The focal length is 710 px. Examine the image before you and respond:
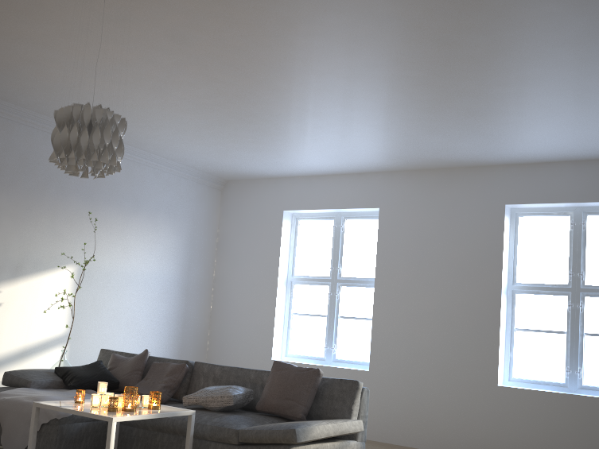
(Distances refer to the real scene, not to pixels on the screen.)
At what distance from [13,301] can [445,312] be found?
13.3ft

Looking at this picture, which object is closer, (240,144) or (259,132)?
(259,132)

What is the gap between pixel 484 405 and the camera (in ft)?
21.8

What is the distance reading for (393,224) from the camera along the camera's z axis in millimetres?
7424

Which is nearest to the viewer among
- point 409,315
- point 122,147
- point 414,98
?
point 122,147

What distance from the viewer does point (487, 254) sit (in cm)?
687

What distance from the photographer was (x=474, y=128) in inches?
228

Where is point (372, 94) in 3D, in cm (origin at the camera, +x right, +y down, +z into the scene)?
(53, -94, 516)

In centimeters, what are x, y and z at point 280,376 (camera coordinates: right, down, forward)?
(-14, 108, 501)

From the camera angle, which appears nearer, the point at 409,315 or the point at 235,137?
the point at 235,137

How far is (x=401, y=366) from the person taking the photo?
23.4 feet

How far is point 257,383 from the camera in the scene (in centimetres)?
525

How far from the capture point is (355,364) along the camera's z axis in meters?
7.62

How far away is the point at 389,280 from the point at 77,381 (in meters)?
3.37

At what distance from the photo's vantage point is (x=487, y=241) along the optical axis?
689 cm

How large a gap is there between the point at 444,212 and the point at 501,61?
2.90 meters

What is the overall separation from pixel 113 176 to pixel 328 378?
337cm

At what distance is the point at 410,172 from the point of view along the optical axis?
24.4ft

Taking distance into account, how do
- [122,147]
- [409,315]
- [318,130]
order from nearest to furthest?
[122,147], [318,130], [409,315]

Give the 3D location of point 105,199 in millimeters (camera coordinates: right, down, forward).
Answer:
(-1956, -257, 7029)

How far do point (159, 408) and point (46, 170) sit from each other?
3.06 meters

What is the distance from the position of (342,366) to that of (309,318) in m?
0.70

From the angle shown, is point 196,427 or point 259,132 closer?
point 196,427
